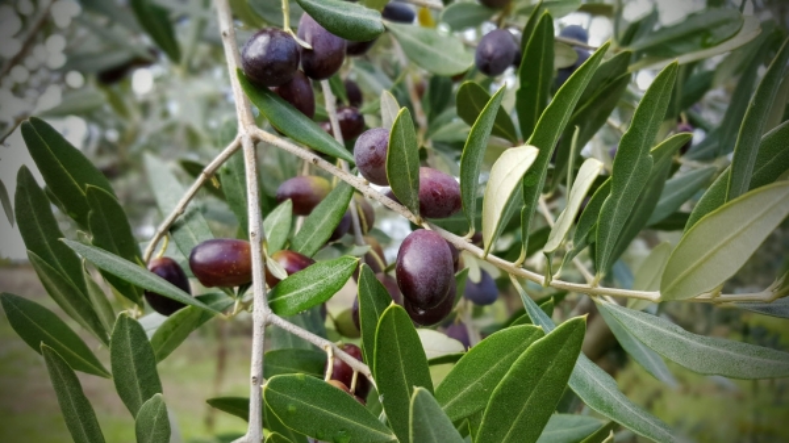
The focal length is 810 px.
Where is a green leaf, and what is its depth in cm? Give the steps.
Position in the image: (550, 137)
Opposite edges: (524, 250), (608, 42)
Apparent span = sqrt((608 - 524)^2 + (250 - 42)^2) = 224 px
Physical span: about 5.4 cm
Distance from the camera = focal length * physical span / apparent span = 810 * 5.4 / 224 = 19.5 cm
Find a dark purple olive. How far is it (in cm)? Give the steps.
Position in the image: (424, 268)
Opposite edges: (424, 229), (425, 308)
Apparent span = sqrt((425 - 424)^2 + (308 - 229)^2) = 79 px
Physical span: about 1.9 cm
Distance from the camera = focal length * physical span / apparent span = 810 * 1.9 / 79 = 19.5 cm
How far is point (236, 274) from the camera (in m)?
0.235
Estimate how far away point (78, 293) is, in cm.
24.7
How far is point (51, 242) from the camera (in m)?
0.243
